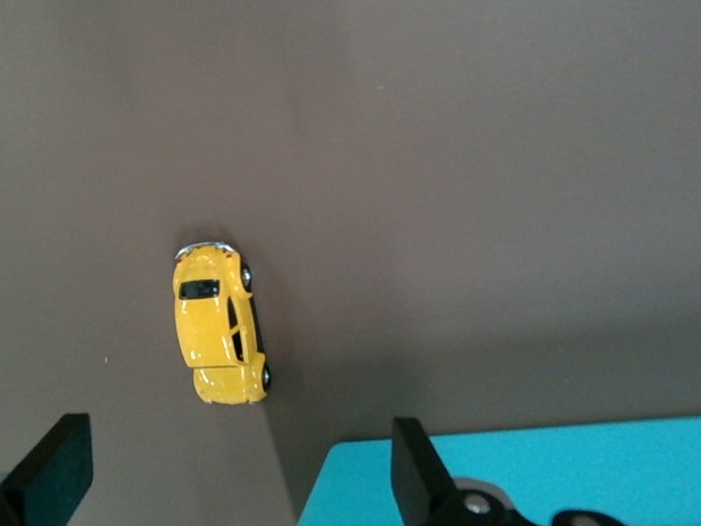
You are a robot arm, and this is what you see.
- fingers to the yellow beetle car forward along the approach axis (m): 0.14
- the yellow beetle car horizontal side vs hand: left
